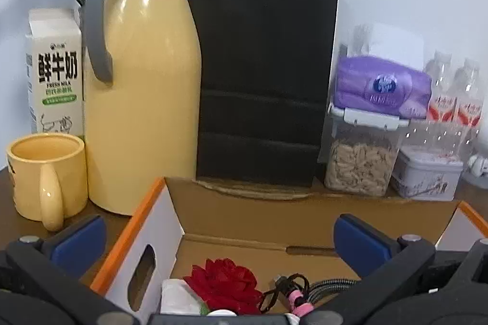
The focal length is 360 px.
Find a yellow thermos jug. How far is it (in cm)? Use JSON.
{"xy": [145, 97], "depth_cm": 36.5}
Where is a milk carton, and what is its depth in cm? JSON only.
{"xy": [54, 70], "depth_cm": 45.2}
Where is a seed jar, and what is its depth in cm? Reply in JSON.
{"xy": [360, 161], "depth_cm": 48.3}
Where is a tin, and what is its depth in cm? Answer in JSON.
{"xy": [427, 178], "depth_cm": 47.6}
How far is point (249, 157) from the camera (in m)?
0.518
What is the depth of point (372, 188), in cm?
48.9
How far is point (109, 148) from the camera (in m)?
0.380
